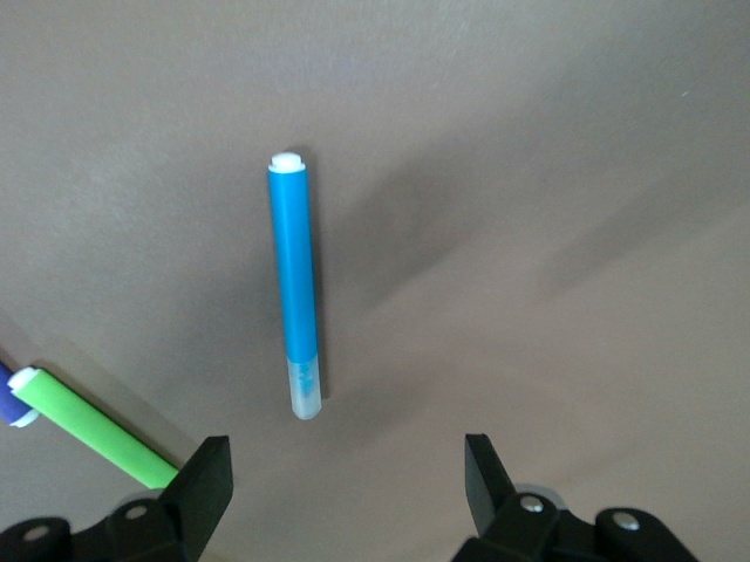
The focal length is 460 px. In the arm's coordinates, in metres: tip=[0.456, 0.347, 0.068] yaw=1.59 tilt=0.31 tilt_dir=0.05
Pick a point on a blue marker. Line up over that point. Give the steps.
Blue marker: pixel (287, 175)
Spot straight below the gripper: (353, 339)
Gap right in the picture ≈ -0.022 m
Gap up in the picture ≈ 0.086 m
Picture right, in the arm's axes = (cos(yaw), sin(yaw)) = (cos(1.59), sin(1.59)) = (-0.019, 1.000)
Picture up, in the arm's axes = (-sin(yaw), cos(yaw)) = (-1.000, -0.019)
Move = gap right * picture right + gap up * picture up = -0.022 * (-0.019, 1.000) + 0.086 * (-1.000, -0.019) = (-0.086, -0.024) m
Goal = tip + move = (0.456, 0.347) + (-0.086, -0.024) = (0.370, 0.323) m
Distance to move = sqrt((-0.086)^2 + (-0.024)^2) = 0.089 m
Lined up to begin with (within 0.02 m)? 0.089 >= 0.02, so no
